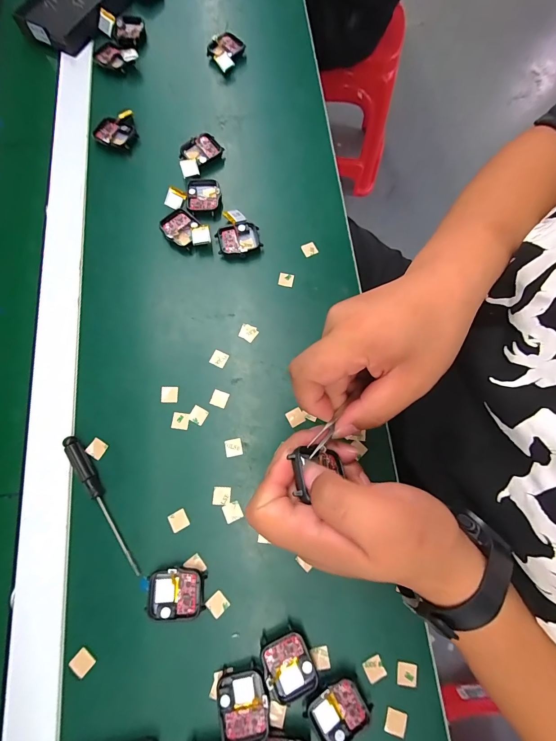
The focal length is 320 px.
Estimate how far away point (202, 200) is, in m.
0.36
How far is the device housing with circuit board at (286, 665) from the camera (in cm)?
25.7
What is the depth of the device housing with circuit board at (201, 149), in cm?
38.7
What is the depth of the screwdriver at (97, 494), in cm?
28.1
